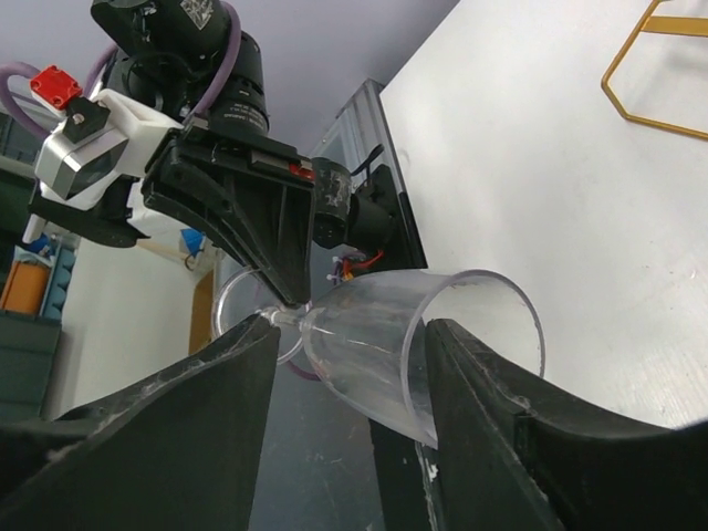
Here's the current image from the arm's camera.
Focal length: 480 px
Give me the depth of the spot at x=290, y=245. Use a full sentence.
The depth of the spot at x=290, y=245 is 32 cm.
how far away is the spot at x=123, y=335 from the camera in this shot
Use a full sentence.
The distance from the camera to the spot at x=123, y=335 is 261 cm.
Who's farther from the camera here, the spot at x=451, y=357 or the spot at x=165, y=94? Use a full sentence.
Between the spot at x=451, y=357 and the spot at x=165, y=94, the one lying at greater depth is the spot at x=165, y=94.
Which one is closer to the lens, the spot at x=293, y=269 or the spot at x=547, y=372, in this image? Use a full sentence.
Comparing the spot at x=293, y=269 and the spot at x=547, y=372, the smaller distance from the camera belongs to the spot at x=293, y=269.
